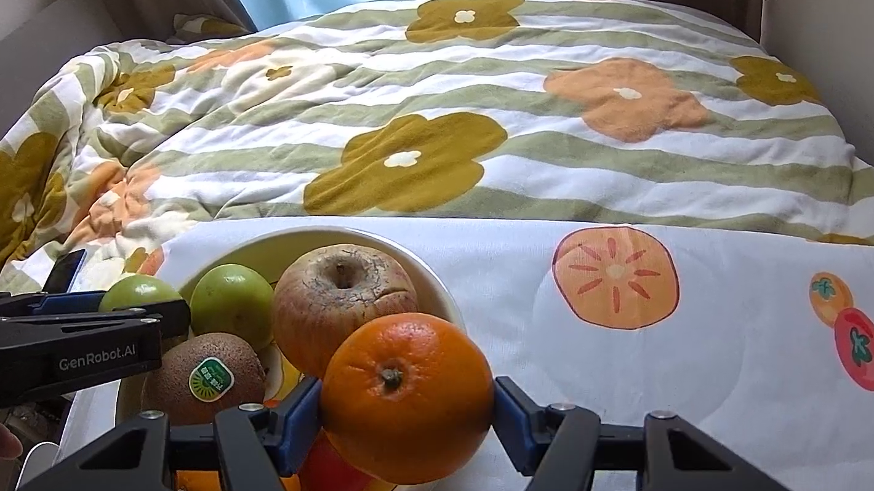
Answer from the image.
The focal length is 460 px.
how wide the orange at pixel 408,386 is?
about 48 mm
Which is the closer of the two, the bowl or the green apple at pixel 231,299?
the green apple
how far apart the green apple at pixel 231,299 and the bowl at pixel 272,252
about 55 mm
